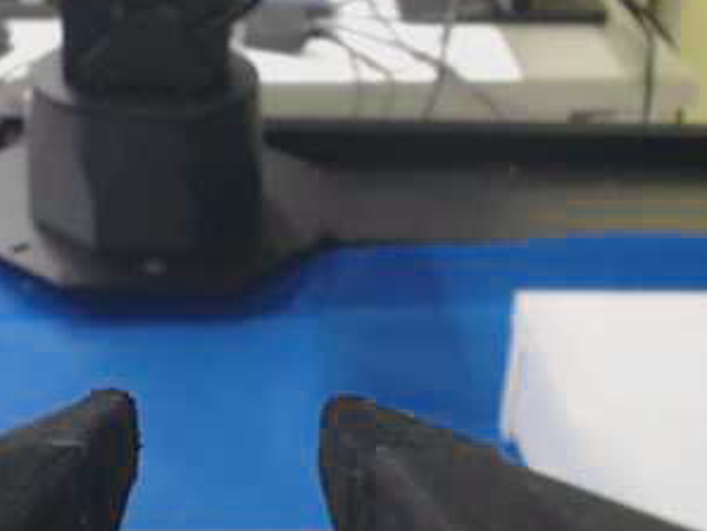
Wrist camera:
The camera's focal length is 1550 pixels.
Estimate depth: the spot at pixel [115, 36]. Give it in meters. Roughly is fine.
0.68 meters.
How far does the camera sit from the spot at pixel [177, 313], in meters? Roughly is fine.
0.72 meters.
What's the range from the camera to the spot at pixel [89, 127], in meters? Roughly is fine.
0.70 meters.
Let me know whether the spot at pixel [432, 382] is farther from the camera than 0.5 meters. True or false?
True.
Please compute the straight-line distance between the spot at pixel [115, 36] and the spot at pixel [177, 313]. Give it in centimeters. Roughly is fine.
13 centimeters.
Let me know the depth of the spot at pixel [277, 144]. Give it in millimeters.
881 millimeters.
